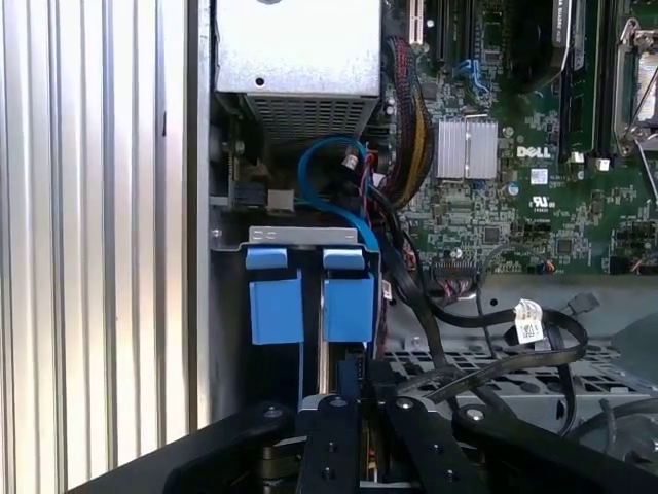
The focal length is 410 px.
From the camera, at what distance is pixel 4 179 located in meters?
0.31

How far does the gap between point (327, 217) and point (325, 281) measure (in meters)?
0.07

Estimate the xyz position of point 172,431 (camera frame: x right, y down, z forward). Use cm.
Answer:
(-12.8, 14.6, 32.7)

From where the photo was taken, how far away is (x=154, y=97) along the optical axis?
1.020 feet

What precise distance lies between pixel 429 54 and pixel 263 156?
0.546 feet

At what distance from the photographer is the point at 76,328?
0.32m

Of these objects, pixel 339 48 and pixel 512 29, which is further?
pixel 512 29

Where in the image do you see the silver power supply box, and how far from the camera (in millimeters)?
[298,53], 152 millimeters

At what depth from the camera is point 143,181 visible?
1.029 ft

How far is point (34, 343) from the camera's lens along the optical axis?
0.32 meters

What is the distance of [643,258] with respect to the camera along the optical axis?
12.20 inches

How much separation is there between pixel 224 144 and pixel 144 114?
17.4 centimetres

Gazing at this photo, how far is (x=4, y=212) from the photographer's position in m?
0.31

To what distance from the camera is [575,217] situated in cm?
30.8

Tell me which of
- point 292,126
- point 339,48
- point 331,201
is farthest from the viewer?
point 331,201

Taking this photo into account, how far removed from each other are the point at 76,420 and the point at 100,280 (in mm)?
116

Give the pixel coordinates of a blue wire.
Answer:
(302, 175)

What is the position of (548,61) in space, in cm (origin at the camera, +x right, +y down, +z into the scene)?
(12.9, -11.3, 23.8)

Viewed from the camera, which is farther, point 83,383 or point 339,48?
point 83,383
